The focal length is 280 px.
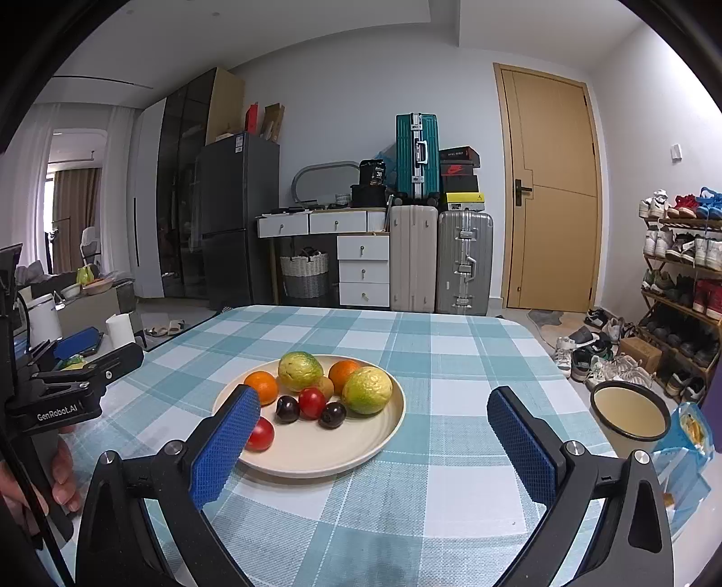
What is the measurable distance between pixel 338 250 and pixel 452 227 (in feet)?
2.728

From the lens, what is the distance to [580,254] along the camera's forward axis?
2070 millimetres

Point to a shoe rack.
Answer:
(686, 289)

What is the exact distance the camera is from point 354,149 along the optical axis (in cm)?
215.0

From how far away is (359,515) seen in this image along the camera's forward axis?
16.6 centimetres

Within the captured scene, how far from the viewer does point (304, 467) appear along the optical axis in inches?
8.20

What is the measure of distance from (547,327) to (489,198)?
3.846ft

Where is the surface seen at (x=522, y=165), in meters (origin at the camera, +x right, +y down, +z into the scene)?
(1.322, -1.311, 1.955)

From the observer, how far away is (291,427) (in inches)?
10.18

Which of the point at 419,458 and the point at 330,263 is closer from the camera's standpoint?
the point at 419,458

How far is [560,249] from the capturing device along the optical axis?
2.104 m

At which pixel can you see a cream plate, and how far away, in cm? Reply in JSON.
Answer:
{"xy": [361, 445], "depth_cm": 23.8}

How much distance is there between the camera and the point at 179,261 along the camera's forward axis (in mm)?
2415

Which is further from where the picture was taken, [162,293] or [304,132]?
[162,293]

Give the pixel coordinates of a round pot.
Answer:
[630, 413]

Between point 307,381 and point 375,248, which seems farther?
point 375,248

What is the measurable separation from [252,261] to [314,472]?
2160 millimetres

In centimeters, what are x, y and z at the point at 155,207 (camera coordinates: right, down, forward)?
(-246.2, -118.9, 223.4)

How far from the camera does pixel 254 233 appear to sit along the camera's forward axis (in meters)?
2.035

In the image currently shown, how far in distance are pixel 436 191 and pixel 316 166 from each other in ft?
3.597
